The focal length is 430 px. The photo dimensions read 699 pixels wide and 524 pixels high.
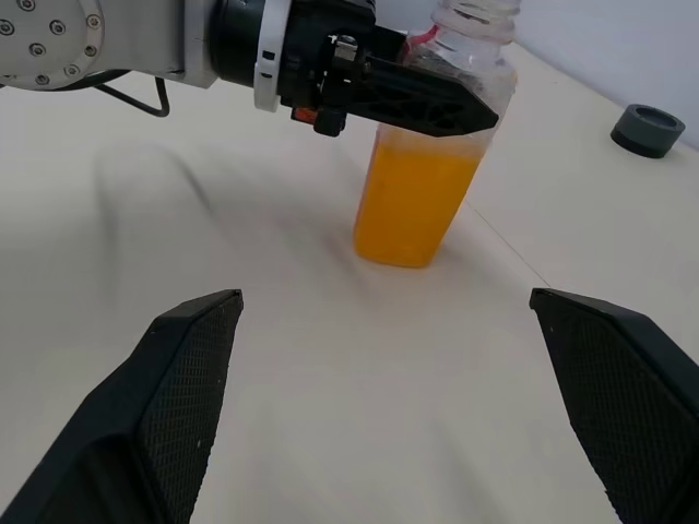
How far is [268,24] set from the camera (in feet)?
0.59

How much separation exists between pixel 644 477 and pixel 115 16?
0.23 m

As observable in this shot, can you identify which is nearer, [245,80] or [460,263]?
[245,80]

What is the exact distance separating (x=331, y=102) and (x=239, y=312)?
12.8cm

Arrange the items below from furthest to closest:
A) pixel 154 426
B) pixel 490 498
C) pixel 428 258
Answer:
pixel 428 258, pixel 490 498, pixel 154 426

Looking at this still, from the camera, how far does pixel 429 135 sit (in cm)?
21.1

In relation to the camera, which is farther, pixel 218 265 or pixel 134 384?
pixel 218 265

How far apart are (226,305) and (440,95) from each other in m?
0.15

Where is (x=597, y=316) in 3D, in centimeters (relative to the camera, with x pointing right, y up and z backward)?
(4.6, -1.0, -7.8)

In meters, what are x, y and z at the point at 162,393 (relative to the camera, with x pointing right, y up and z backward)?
(-0.027, -0.019, -0.062)

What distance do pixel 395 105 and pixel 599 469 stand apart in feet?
0.54

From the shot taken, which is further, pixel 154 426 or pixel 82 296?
pixel 82 296

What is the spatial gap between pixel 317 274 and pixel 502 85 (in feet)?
0.47

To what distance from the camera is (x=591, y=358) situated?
8.0cm

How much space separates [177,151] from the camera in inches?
12.83

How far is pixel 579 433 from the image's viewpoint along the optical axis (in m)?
0.08

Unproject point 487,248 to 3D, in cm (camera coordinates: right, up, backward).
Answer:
(10.3, 1.1, -30.9)

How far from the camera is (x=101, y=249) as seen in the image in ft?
0.80

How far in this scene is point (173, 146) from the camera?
329mm

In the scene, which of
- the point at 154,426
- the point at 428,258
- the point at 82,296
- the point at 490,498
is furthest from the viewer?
the point at 428,258

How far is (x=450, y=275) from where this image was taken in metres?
0.28

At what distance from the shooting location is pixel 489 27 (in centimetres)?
19.5
